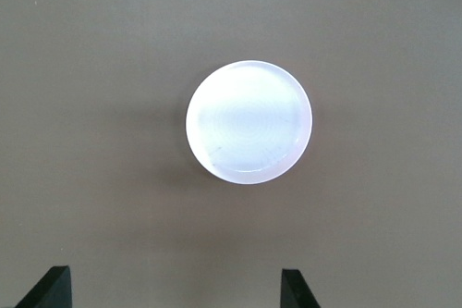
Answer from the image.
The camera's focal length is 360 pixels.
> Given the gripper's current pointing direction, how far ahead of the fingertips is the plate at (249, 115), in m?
0.381 meters
